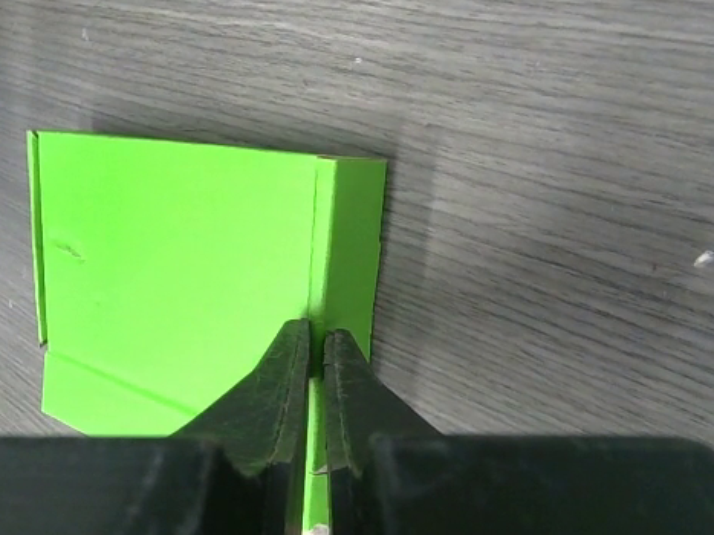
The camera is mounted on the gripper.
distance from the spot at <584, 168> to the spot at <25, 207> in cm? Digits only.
22.9

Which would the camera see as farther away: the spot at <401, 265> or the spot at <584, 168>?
spot at <401, 265>

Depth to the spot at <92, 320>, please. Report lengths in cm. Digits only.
19.4

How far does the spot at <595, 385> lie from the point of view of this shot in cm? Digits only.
13.7

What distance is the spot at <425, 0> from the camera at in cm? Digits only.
14.3

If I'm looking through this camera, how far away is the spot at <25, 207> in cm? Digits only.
25.3

